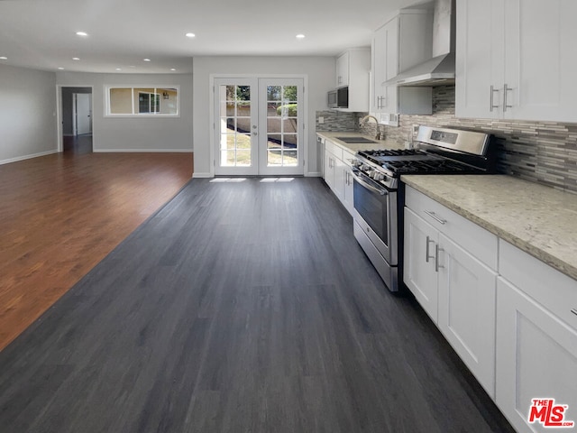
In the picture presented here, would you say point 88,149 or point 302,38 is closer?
point 302,38

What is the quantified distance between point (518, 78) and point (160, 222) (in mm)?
4218

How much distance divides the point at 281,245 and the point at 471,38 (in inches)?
97.8

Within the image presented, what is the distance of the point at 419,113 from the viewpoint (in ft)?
15.0

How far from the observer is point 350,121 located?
8805 mm

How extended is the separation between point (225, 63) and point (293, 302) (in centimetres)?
656

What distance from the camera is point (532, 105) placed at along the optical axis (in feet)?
6.90

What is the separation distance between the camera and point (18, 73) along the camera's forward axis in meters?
11.4

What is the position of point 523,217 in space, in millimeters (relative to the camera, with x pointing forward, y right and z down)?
(1878, 933, 5)

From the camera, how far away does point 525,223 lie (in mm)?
1780

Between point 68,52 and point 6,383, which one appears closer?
point 6,383

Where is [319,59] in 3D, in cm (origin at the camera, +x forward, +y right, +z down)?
(876, 58, -292)

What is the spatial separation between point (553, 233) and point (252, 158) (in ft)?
25.4

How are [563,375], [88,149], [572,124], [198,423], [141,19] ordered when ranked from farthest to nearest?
1. [88,149]
2. [141,19]
3. [572,124]
4. [198,423]
5. [563,375]

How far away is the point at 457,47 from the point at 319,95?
5.95 metres

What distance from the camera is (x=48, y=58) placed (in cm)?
937

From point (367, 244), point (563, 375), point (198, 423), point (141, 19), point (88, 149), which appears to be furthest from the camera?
point (88, 149)

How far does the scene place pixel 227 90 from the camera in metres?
8.85

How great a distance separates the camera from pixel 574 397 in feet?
4.39

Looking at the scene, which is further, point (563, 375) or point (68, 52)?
point (68, 52)

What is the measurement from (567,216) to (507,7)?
1.11 m

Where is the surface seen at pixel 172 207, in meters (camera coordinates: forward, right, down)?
(6.30, -1.54, -0.11)

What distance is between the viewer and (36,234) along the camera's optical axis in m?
4.92
